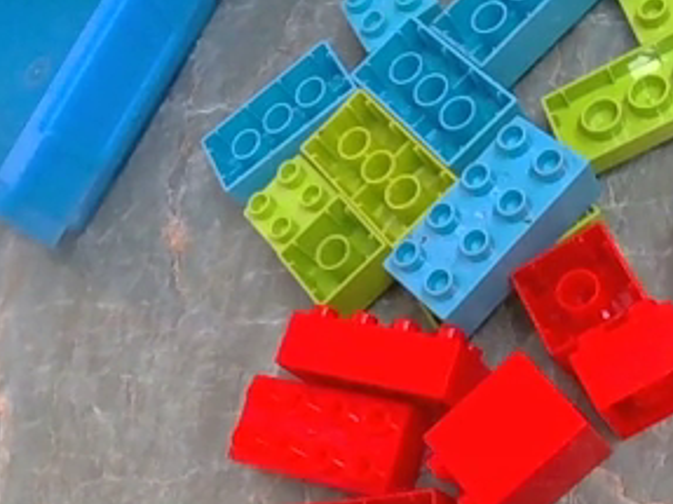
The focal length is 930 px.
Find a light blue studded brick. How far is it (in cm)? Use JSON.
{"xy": [531, 186], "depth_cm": 27.9}
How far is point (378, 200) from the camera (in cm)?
33.2
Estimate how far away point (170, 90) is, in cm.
42.6
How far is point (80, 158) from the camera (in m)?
0.385
